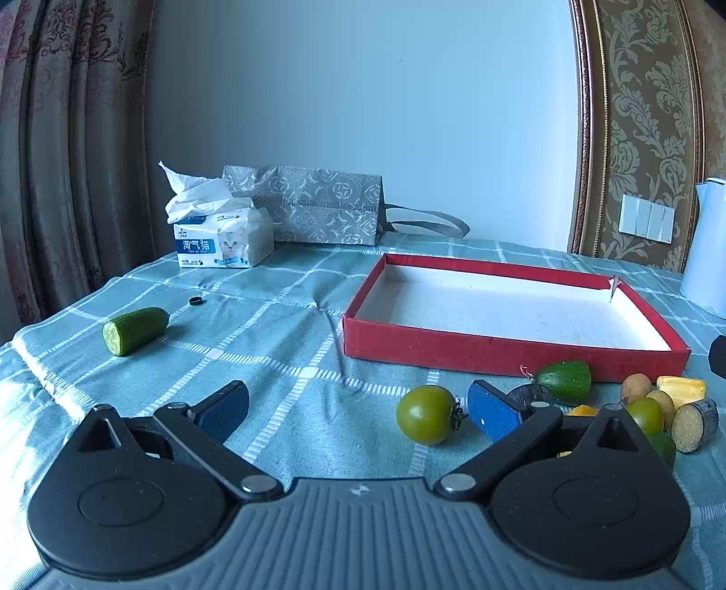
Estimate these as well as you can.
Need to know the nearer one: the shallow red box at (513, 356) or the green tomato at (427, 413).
The green tomato sits closer.
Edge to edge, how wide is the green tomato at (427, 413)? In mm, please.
35 millimetres or so.
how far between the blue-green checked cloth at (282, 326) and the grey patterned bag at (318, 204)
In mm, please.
Straight line: 301 millimetres.
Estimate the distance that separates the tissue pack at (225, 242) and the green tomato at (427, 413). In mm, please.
It comes to 381 millimetres.
